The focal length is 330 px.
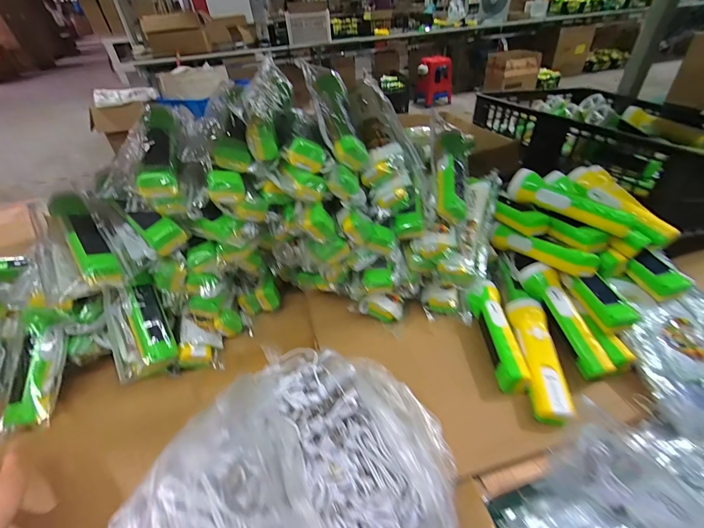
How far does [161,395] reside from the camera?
1.528 ft

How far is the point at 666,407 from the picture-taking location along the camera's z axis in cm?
40.3

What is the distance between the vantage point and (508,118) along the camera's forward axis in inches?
33.00

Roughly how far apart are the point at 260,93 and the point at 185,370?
401 mm

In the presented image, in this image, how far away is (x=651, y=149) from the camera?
1.837 feet

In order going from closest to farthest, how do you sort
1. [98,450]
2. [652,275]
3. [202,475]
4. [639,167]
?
[202,475], [98,450], [652,275], [639,167]

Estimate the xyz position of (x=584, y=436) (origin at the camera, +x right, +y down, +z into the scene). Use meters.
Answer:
(0.241, 0.178, 0.341)

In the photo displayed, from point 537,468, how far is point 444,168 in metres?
0.411

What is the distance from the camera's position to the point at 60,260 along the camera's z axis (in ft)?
1.421

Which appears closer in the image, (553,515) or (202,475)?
(202,475)

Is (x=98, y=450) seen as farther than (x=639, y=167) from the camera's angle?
No

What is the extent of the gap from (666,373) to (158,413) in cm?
66.6

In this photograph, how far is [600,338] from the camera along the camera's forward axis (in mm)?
451

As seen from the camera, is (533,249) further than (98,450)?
Yes

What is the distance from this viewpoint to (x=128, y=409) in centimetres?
45.5

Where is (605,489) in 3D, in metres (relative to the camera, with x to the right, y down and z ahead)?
(0.267, 0.238, 0.347)

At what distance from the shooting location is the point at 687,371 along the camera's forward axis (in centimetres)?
42.1

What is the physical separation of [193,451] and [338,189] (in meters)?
0.329

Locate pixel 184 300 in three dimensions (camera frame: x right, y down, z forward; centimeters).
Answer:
(-24.5, 5.3, 48.1)

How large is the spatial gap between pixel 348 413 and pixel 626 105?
111.2 cm

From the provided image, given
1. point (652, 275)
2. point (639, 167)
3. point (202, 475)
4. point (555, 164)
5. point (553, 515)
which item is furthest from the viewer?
point (555, 164)

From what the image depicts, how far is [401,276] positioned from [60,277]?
1.483 ft

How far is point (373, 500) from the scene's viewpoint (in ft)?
1.114
